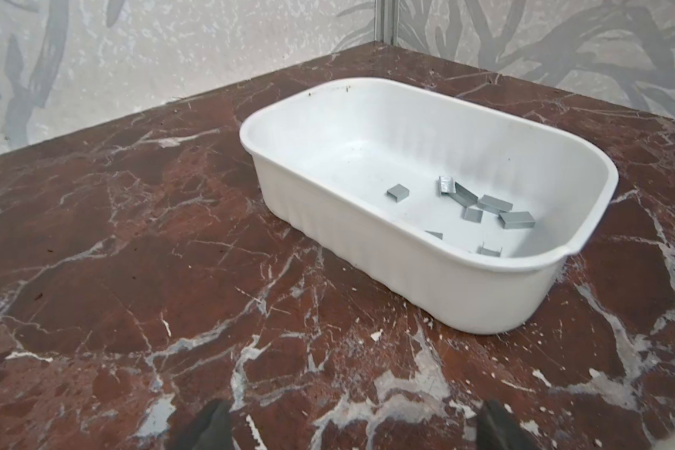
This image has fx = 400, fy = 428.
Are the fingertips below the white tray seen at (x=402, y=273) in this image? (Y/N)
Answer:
Y
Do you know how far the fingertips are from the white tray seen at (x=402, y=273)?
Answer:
0.137 m
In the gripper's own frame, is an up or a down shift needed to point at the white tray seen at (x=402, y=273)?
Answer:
down
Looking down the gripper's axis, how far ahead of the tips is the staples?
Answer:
0.219 m
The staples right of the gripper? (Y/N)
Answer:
Y
